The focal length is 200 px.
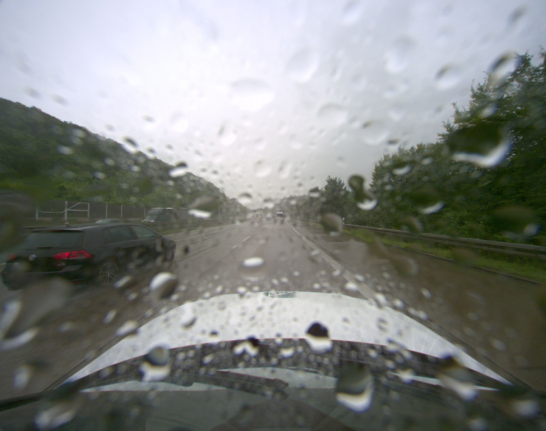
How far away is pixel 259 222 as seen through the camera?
124ft

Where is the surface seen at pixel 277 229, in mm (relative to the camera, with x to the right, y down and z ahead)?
(143, 3707, 49959)

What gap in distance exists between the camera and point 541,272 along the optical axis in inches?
184

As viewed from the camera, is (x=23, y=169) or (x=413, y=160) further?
(x=23, y=169)

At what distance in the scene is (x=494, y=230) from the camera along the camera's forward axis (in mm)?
9527

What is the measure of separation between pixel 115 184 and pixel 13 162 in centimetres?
3232

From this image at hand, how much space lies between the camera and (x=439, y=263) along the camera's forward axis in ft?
20.2

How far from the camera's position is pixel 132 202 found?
51.0 meters

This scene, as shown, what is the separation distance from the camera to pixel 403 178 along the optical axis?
16.6 meters

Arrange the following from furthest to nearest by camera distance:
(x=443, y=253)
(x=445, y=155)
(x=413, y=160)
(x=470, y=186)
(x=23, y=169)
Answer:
(x=23, y=169), (x=413, y=160), (x=445, y=155), (x=470, y=186), (x=443, y=253)

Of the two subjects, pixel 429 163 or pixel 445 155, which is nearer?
pixel 445 155

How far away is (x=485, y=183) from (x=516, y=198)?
192cm

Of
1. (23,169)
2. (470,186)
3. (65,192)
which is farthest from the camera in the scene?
(23,169)

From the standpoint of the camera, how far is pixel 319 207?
47.5 m

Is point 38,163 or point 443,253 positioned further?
point 38,163

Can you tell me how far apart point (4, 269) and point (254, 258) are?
5467 mm

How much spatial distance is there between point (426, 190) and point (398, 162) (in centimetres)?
326

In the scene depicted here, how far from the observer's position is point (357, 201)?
47314 millimetres

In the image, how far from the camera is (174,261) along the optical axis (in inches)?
276

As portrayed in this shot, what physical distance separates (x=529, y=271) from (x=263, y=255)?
7.01 m

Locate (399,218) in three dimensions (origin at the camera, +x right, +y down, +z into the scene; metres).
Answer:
(9.55, 0.29, 15.88)

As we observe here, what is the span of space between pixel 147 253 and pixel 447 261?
918 centimetres

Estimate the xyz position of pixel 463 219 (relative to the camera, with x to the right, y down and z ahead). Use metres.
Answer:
(9.74, 0.27, 10.65)
